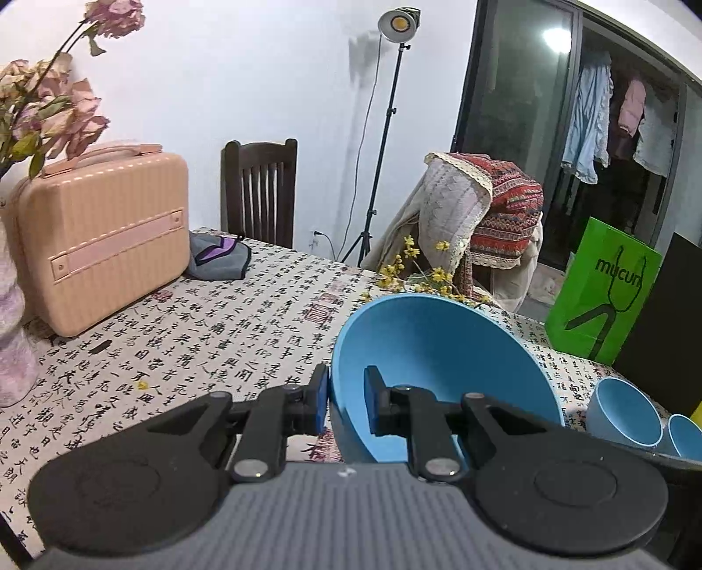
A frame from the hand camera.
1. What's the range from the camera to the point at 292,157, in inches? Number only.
45.6
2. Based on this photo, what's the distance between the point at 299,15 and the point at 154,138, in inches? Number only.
30.5
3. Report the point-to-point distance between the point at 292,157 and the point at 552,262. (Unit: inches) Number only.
130.4
